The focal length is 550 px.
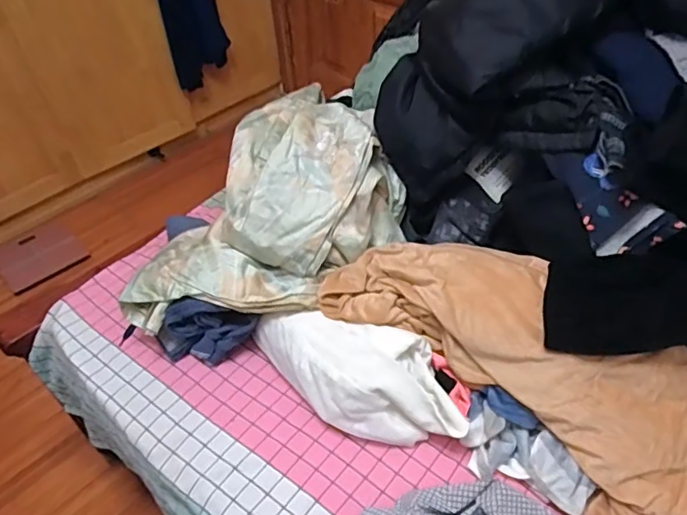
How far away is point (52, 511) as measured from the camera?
121.2 cm

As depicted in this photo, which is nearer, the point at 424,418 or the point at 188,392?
the point at 424,418

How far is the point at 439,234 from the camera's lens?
0.898 metres

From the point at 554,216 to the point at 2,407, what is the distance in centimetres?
144.7

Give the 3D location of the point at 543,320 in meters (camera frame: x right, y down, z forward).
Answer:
(0.251, 0.081, 0.687)

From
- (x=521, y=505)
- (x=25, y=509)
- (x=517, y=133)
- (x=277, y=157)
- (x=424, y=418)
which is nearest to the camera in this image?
(x=521, y=505)

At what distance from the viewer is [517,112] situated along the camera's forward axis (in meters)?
0.799

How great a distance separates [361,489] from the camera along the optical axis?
705mm

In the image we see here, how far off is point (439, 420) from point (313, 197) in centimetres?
39.0

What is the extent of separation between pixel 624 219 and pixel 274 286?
1.632 feet

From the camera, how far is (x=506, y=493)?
24.91 inches

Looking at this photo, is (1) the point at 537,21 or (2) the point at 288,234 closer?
(1) the point at 537,21

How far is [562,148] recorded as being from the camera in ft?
2.573

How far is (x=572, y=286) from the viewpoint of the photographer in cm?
70.3

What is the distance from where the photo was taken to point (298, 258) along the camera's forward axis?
860 mm

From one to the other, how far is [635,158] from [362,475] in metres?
0.530

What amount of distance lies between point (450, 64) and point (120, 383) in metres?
0.695

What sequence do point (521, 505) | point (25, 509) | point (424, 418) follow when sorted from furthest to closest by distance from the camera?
point (25, 509) → point (424, 418) → point (521, 505)

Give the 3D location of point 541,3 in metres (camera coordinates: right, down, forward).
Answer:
(0.262, -0.332, 0.756)

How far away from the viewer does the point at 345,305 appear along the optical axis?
791 mm

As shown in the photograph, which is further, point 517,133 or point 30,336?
point 30,336

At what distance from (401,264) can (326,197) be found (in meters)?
0.171

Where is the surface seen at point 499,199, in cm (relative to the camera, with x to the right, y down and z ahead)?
(24.4, -8.8, 87.4)
